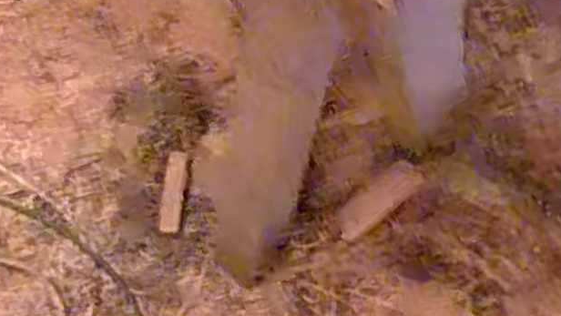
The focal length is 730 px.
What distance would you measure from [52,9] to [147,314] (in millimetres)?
554

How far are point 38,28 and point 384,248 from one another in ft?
2.167

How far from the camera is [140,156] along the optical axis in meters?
0.930

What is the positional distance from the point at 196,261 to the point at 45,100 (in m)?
0.345

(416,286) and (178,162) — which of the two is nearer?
(416,286)

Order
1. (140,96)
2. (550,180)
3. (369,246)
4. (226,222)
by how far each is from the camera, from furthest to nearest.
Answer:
(140,96) > (226,222) > (369,246) > (550,180)

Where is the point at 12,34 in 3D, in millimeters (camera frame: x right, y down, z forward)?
(-415, -191, 1082)

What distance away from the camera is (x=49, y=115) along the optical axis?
98.2cm

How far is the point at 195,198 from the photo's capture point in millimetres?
890

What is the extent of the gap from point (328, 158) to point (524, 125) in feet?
0.670

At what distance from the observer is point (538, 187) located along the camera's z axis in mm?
686

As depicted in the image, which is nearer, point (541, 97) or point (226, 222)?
point (541, 97)

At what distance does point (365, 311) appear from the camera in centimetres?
74.8

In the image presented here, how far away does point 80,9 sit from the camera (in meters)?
1.125

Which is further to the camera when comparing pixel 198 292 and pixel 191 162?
pixel 191 162

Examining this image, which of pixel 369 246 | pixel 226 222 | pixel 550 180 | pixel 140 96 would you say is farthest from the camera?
pixel 140 96

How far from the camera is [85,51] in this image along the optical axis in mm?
1071

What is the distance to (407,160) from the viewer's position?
30.01 inches

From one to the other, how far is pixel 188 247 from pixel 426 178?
11.47 inches

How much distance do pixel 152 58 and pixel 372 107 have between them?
41.5 centimetres

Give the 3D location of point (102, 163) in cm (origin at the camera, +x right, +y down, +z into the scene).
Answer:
(-23.0, 0.8, 92.4)

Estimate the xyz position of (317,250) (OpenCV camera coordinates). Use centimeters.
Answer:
(3.8, 9.8, 78.4)

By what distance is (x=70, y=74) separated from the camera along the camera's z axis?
3.416 feet
